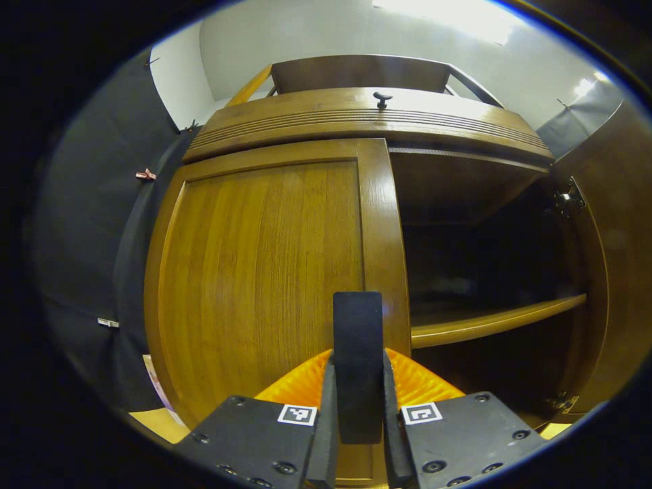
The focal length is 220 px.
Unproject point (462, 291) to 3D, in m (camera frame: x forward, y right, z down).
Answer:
(0.485, 0.362, 0.145)

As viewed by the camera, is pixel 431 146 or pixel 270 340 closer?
pixel 270 340

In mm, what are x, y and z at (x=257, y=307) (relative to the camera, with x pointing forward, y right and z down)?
(164, -57, 57)

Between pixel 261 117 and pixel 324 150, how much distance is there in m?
0.137

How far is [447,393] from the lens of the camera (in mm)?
64

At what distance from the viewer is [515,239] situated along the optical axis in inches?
12.10

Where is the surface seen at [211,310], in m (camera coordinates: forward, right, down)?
(0.167, -0.104, 0.065)

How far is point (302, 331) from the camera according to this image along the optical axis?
153 millimetres

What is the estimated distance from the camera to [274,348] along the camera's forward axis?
0.150m

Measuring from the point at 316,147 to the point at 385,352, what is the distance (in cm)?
22.0

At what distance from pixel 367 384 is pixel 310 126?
28.0cm

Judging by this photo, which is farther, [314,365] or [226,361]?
[226,361]

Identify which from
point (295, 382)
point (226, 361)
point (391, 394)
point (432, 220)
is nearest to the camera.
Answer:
point (391, 394)

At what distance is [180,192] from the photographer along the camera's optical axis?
8.54 inches

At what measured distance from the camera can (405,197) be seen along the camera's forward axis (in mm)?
363

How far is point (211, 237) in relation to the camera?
19.2 centimetres

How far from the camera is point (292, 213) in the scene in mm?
187

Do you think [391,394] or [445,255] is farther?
[445,255]

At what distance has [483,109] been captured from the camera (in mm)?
216

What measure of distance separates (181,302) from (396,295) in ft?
0.649

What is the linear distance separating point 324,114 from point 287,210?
0.528ft

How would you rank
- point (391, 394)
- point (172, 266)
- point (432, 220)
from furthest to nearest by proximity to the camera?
point (432, 220) → point (172, 266) → point (391, 394)

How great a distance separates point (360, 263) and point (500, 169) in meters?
0.253
